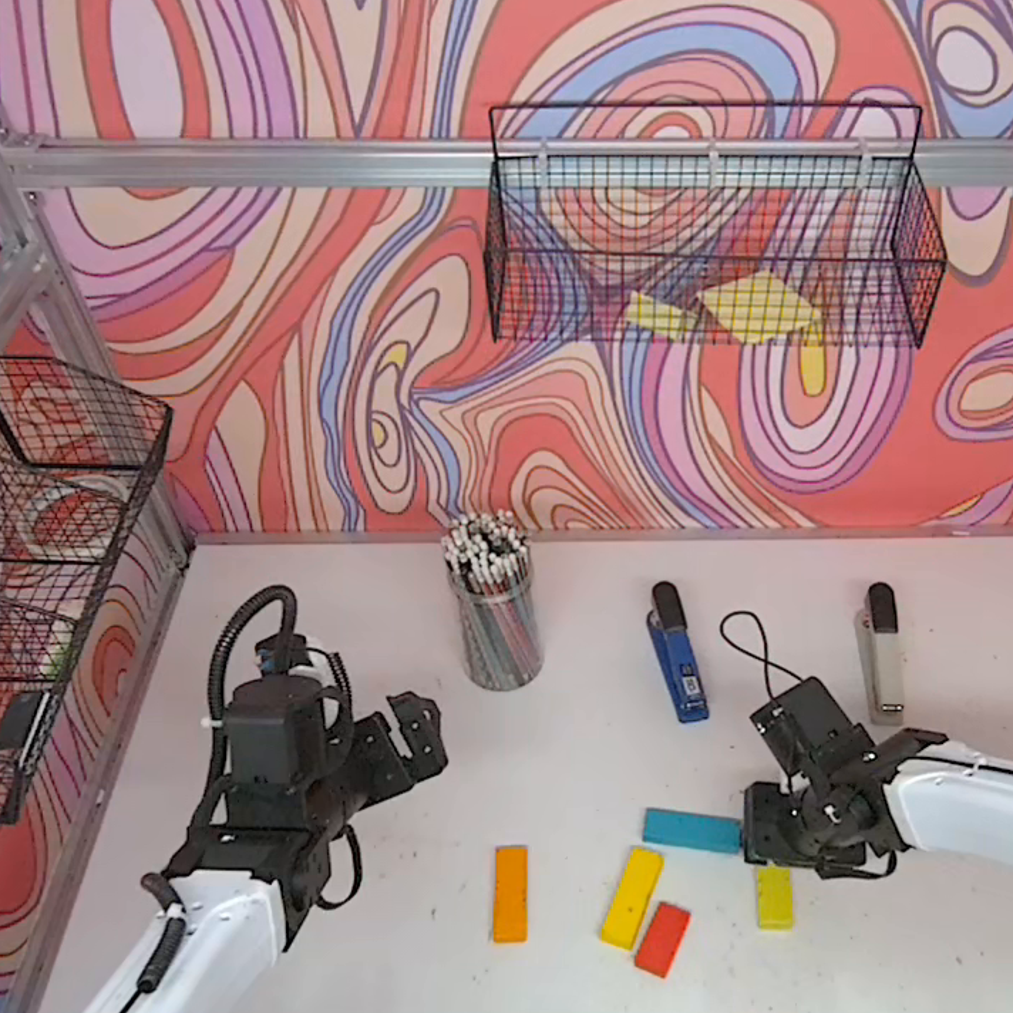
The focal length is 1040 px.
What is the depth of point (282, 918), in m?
0.607
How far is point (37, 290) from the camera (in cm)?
94.9
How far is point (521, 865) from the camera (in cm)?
95.4
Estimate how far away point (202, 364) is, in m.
1.090
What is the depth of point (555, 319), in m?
1.057
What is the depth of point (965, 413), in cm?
115.5
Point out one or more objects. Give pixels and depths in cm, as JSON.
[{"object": "metal mesh pencil cup", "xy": [490, 557], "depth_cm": 95.6}, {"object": "blue stapler", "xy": [669, 619], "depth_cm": 109.1}, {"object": "beige stapler", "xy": [882, 650], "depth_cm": 107.8}, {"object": "yellow sticky notes", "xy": [763, 309], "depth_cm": 92.9}]
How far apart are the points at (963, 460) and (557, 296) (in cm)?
50.1
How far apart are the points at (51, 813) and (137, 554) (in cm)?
32.0
